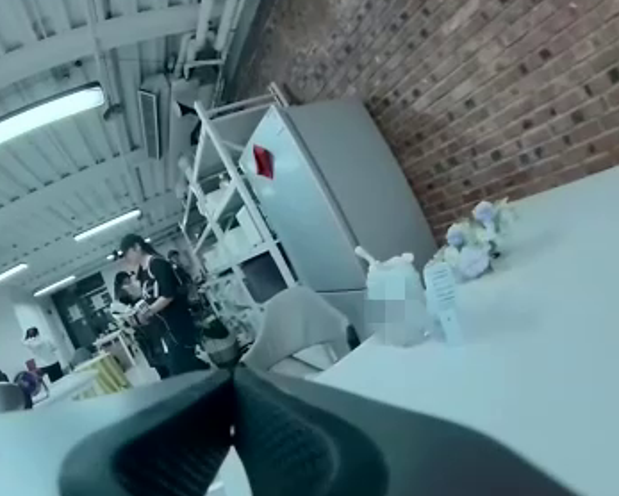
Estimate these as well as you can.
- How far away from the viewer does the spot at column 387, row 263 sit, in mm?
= 529
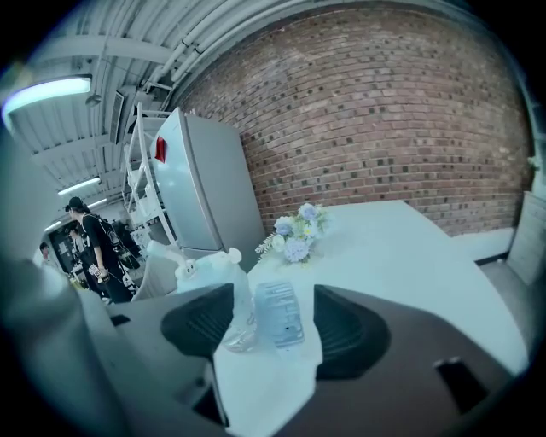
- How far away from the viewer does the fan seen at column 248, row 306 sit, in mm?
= 163
